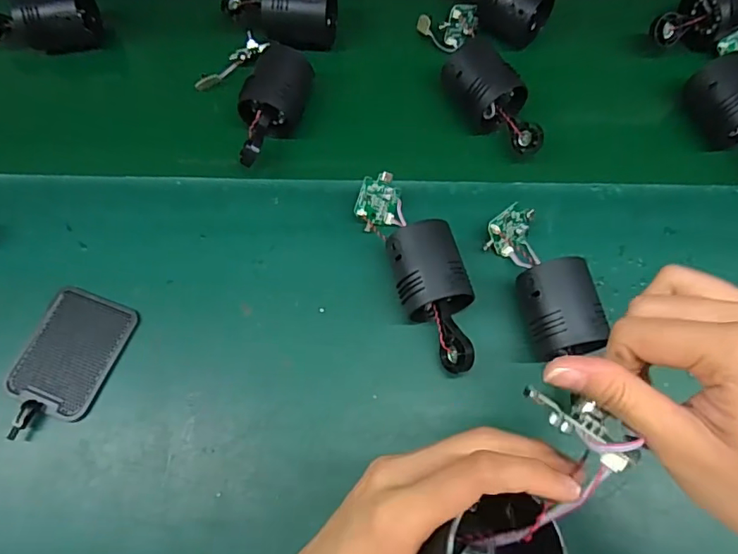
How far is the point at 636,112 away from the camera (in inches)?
22.19

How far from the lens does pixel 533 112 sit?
1.003m

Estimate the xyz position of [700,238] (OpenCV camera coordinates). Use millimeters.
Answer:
(288, -33, 441)

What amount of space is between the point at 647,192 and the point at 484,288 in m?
0.173

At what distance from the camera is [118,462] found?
401 millimetres

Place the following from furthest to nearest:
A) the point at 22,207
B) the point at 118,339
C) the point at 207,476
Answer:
1. the point at 22,207
2. the point at 118,339
3. the point at 207,476

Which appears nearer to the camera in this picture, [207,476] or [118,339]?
[207,476]

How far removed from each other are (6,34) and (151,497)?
523mm

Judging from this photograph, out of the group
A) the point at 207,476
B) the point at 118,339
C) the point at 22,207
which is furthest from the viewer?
the point at 22,207

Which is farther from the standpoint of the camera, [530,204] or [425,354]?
[530,204]

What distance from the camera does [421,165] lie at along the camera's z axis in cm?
77.0

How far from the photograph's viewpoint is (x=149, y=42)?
98.0 centimetres

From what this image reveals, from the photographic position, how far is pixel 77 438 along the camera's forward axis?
408mm

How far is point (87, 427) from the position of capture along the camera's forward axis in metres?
0.411

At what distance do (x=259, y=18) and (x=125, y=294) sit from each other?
30.7 cm

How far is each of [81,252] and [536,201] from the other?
41.2cm

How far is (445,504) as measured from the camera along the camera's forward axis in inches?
7.38

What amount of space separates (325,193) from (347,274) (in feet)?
0.278

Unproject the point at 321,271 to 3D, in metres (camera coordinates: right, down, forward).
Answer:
(-0.041, -0.005, 0.446)

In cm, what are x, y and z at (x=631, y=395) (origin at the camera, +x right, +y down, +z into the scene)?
(9.7, 4.4, 18.7)

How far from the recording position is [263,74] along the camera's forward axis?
1.605 feet

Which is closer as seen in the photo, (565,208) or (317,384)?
(317,384)

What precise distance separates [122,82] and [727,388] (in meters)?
1.108
